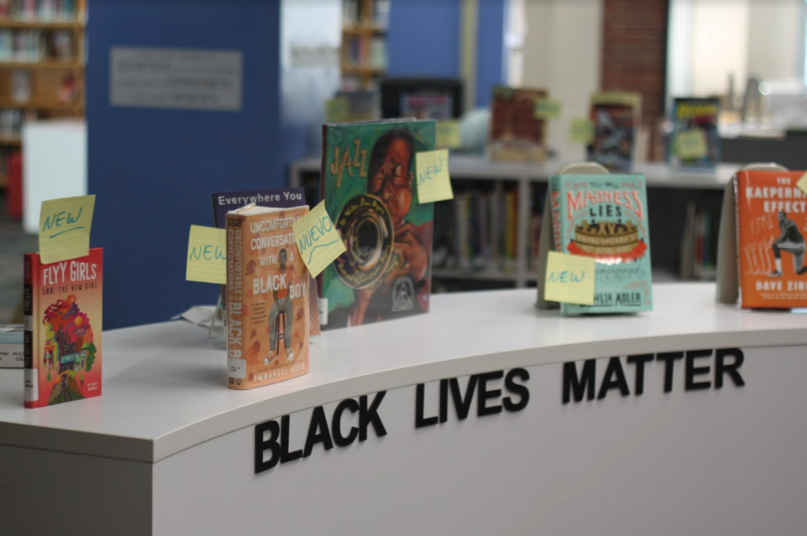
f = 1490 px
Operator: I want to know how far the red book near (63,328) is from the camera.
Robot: 170.0 centimeters
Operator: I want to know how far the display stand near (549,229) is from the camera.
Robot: 220.6 centimeters
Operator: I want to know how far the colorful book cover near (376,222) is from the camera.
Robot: 208.6 centimeters
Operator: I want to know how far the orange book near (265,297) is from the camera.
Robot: 176.9 centimeters
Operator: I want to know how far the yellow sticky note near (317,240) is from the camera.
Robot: 187.1 centimeters
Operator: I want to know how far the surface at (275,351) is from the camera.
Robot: 178.2 centimeters
